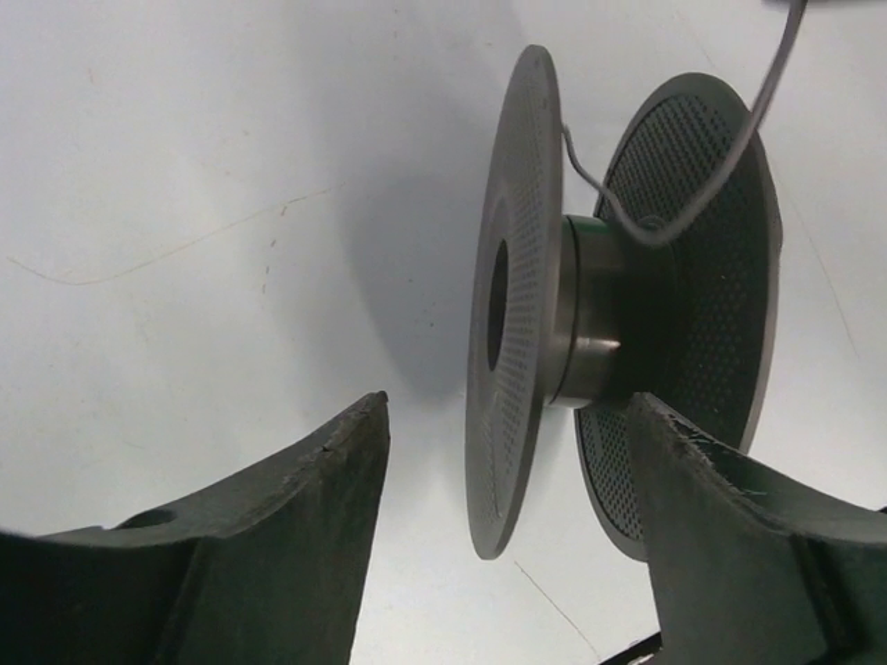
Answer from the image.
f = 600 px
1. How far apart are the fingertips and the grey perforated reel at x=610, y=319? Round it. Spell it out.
three inches
